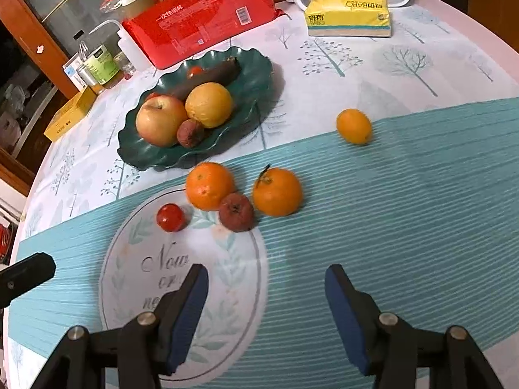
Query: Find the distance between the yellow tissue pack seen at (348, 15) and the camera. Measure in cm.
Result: 28.9cm
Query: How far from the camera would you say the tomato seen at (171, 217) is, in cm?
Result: 22.4cm
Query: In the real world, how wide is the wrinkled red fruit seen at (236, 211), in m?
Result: 0.029m
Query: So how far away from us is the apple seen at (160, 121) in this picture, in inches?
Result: 10.0in
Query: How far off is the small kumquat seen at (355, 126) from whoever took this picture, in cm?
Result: 20.4cm
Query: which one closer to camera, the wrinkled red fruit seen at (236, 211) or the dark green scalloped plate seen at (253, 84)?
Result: the wrinkled red fruit
